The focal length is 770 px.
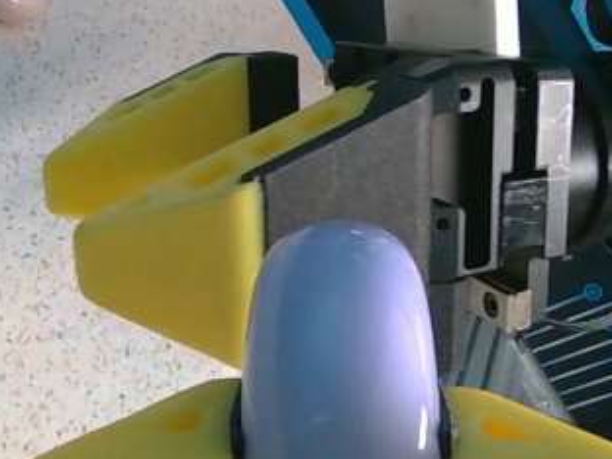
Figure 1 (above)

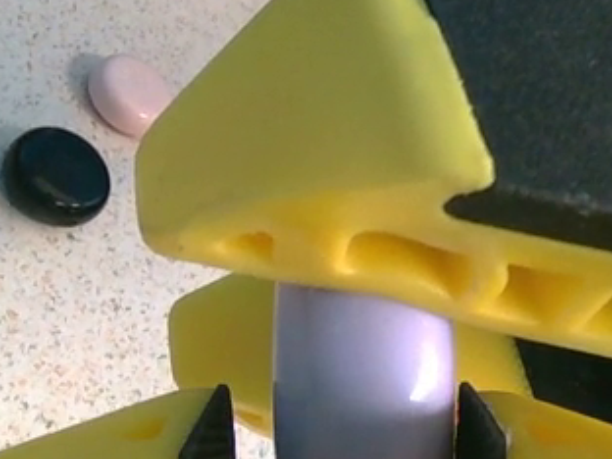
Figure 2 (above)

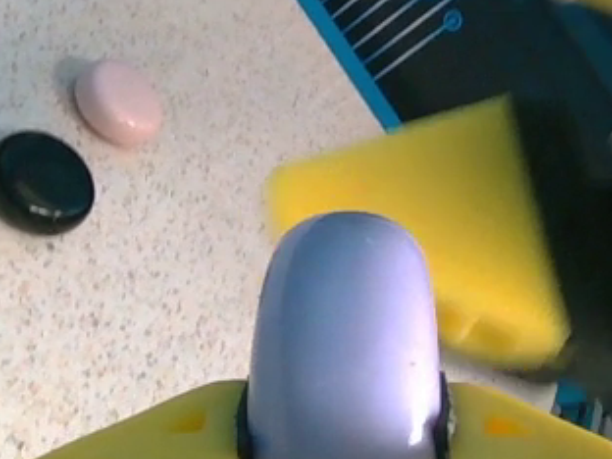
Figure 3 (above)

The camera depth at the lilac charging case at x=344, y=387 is seven centimetres.
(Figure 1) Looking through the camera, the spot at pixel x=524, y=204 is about sixteen centimetres away.
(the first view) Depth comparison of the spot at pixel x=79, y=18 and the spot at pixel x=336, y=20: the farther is the spot at pixel x=336, y=20.
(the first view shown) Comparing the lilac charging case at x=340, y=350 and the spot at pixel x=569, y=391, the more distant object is the spot at pixel x=569, y=391.
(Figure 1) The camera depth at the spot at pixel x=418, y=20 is nineteen centimetres.
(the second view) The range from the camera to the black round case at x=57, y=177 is thirty-four centimetres.
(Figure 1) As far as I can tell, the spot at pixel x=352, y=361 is seven centimetres from the camera.
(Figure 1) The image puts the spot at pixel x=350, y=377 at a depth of seven centimetres.
